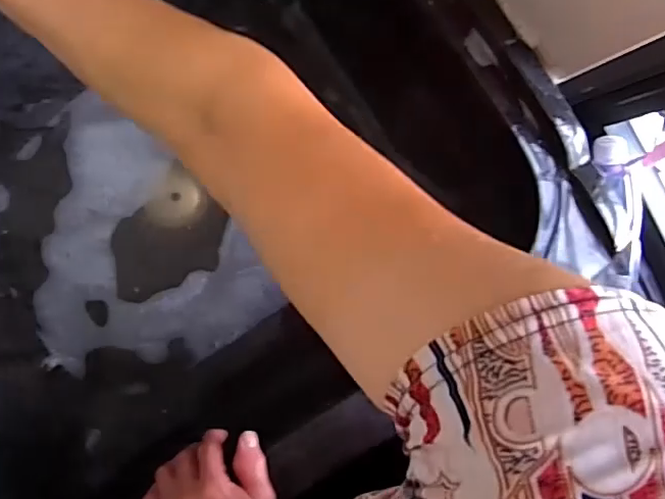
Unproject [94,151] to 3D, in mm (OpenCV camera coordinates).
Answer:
(-246, -101, 616)

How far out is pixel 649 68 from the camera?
1.498ft

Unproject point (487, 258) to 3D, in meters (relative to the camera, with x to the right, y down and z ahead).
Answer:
(0.050, 0.004, 0.198)

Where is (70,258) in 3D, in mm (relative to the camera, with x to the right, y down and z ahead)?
(-274, 13, 622)

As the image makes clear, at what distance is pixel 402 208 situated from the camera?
223mm

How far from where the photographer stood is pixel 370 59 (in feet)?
1.795

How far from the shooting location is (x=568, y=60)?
1.541 feet

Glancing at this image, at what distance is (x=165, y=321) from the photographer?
64.3 cm

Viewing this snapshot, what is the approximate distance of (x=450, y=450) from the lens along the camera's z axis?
0.169m

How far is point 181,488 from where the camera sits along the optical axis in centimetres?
47.2

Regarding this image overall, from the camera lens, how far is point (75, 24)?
0.990 feet

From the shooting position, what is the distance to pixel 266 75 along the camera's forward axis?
26.9 centimetres
